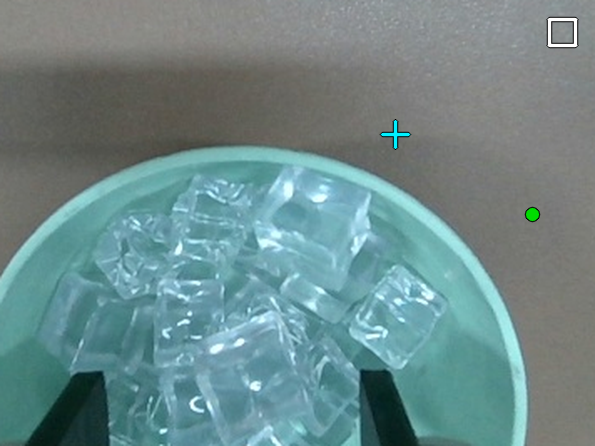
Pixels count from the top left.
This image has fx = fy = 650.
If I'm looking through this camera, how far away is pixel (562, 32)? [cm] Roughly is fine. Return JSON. {"answer_cm": 19}
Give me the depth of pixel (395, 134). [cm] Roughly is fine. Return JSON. {"answer_cm": 20}
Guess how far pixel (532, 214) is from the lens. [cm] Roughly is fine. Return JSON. {"answer_cm": 20}
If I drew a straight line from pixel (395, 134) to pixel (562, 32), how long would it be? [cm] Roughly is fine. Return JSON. {"answer_cm": 6}
